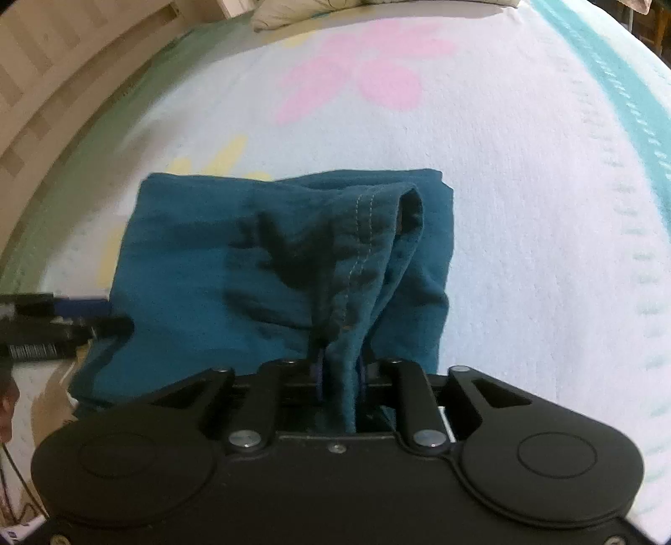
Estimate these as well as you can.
distance from camera to pixel [136, 232] (mm)?
roughly 182 mm

Of pixel [483, 65] and pixel [161, 399], which one is farther from the camera?
pixel [483, 65]

depth of pixel [467, 420]
(in mm)
roughly 70 mm

For the log: distance between pixel [136, 232] and pixel [483, 65] (mm)?
roughly 344 mm

I'd like the distance from the camera to pixel [191, 139]. (in mm)
roughly 316 mm

Quick check: how far is pixel [467, 420] from pixel [161, 399] (mm)?
roughly 79 mm

What's the distance between pixel [191, 139] and pixel [431, 149] (mm)?
roughly 275 mm

